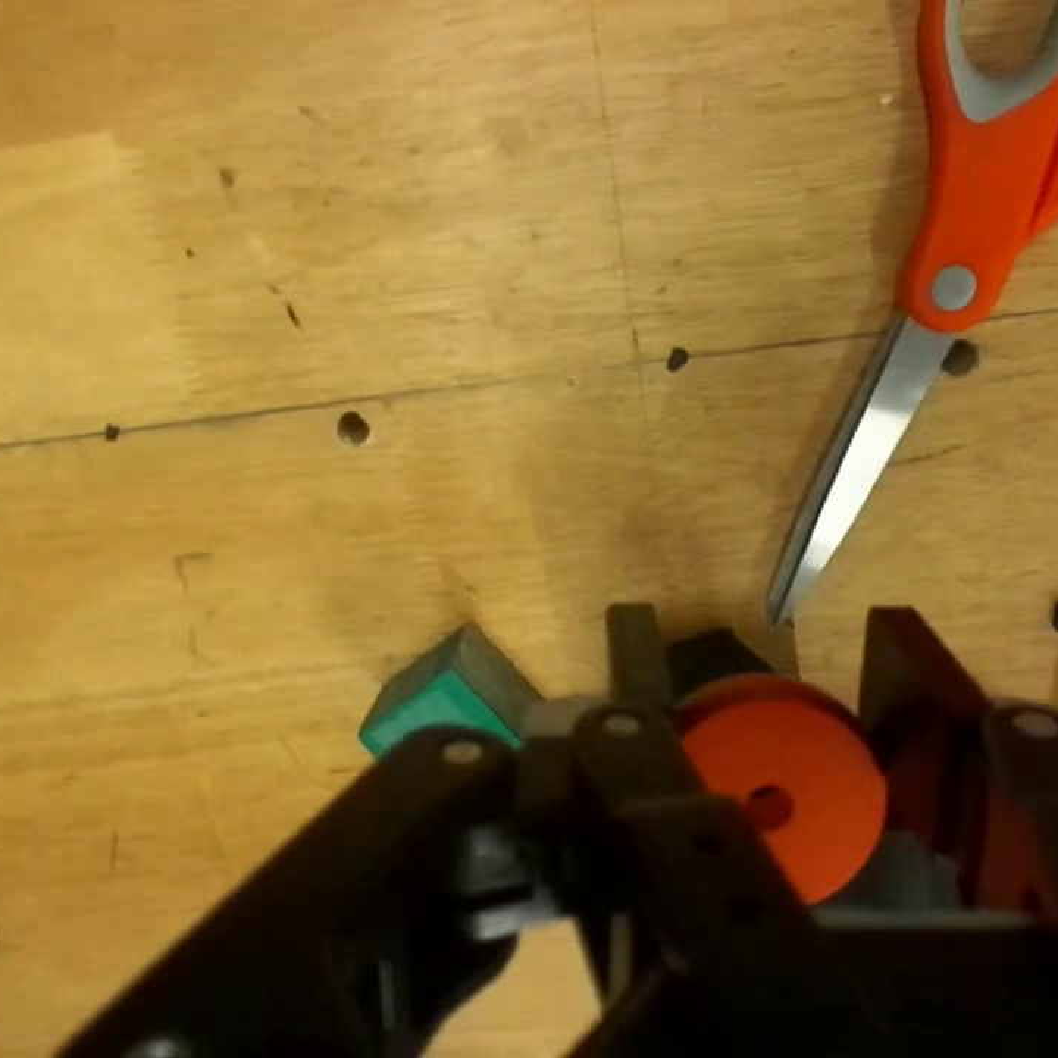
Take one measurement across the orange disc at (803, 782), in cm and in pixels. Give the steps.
True size: about 3.3 cm
Edges: (720, 683), (867, 858)
Apparent size = sqrt((867 - 720)^2 + (858 - 683)^2) = 229 px
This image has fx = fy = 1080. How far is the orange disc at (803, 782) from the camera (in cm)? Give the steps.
Depth = focal length * true size / apparent size = 1080 * 3.3 / 229 = 15.6 cm
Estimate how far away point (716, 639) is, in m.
0.301
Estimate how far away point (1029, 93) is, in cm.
23.5
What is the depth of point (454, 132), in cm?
26.3
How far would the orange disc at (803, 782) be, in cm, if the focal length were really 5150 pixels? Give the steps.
Depth = focal length * true size / apparent size = 5150 * 3.3 / 229 = 74.2 cm
